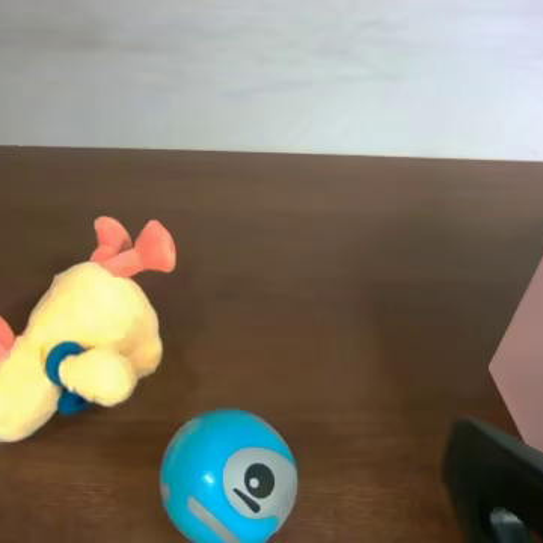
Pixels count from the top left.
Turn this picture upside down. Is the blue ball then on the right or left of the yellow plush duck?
Left.
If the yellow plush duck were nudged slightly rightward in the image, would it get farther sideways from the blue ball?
No.
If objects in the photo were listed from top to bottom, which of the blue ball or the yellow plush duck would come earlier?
The yellow plush duck.
